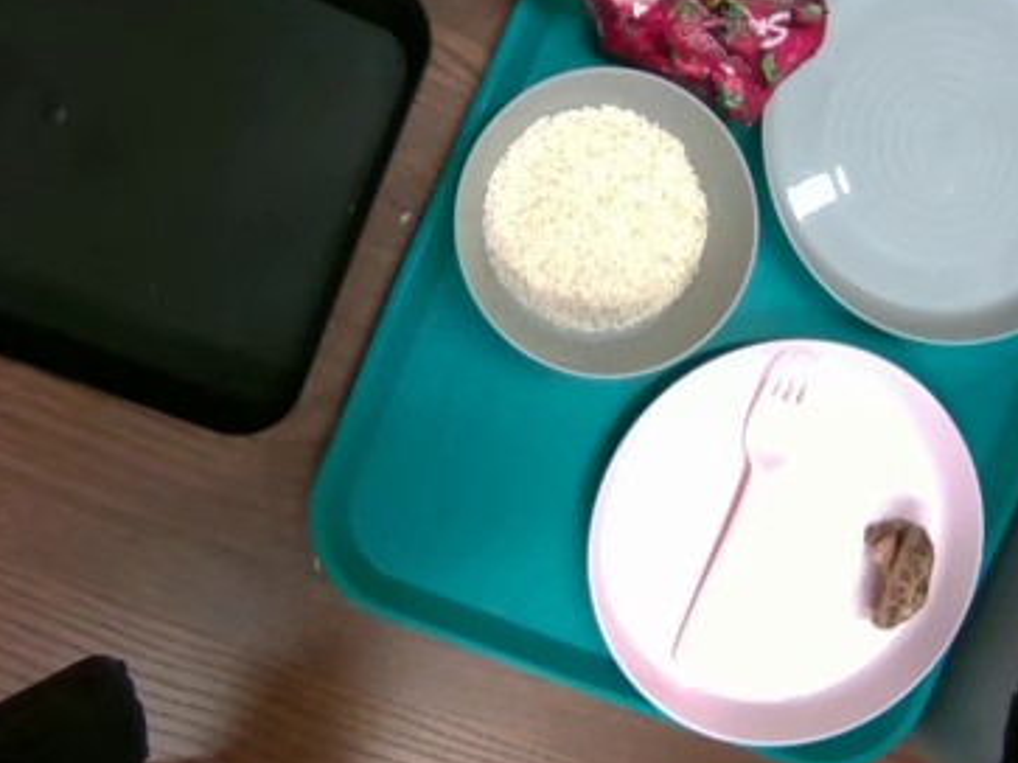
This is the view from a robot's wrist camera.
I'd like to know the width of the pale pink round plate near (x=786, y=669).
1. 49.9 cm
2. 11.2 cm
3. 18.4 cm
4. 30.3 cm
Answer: 3
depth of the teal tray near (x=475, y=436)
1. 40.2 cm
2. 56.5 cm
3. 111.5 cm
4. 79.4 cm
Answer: 1
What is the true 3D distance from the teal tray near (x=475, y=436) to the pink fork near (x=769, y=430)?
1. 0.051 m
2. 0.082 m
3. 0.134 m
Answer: 3
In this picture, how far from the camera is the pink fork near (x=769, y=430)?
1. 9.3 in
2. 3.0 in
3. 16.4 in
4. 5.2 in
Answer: 3
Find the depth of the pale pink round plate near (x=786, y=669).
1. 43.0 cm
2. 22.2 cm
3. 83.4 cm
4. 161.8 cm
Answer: 1
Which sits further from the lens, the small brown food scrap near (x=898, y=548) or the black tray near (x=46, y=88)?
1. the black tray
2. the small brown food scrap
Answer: 2
